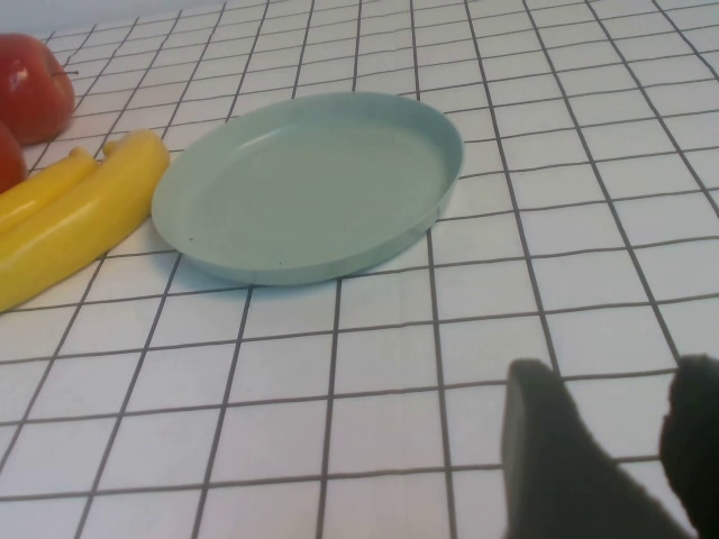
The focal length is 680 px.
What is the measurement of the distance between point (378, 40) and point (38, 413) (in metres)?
0.435

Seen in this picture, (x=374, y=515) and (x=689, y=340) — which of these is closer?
(x=374, y=515)

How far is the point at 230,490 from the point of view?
0.912 feet

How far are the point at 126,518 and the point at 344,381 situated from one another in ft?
0.348

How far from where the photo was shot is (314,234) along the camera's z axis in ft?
1.306

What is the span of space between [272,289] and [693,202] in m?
0.230

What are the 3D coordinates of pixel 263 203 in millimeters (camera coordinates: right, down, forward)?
(-59, -51, 432)

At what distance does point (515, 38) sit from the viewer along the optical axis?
0.566 m

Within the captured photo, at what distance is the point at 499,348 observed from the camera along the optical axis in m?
0.311

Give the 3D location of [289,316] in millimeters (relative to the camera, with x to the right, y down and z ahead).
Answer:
(-35, 17, 353)

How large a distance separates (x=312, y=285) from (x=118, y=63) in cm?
43.1

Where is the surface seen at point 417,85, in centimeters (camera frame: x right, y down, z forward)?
(4.7, -15.5, 53.2)

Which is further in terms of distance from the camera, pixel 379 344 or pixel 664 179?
pixel 664 179

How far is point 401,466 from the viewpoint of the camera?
0.272 metres

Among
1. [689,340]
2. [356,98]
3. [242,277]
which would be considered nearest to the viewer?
[689,340]

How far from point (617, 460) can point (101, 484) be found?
8.25 inches

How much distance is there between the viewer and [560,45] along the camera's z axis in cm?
54.2

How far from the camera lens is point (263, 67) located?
2.002 feet

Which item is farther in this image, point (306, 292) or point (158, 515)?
point (306, 292)

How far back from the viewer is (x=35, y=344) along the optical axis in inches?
14.65

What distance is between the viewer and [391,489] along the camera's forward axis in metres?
0.265

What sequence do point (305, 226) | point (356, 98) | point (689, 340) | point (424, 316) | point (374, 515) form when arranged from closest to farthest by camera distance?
point (374, 515) < point (689, 340) < point (424, 316) < point (305, 226) < point (356, 98)

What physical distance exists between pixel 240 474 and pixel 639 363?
6.84 inches
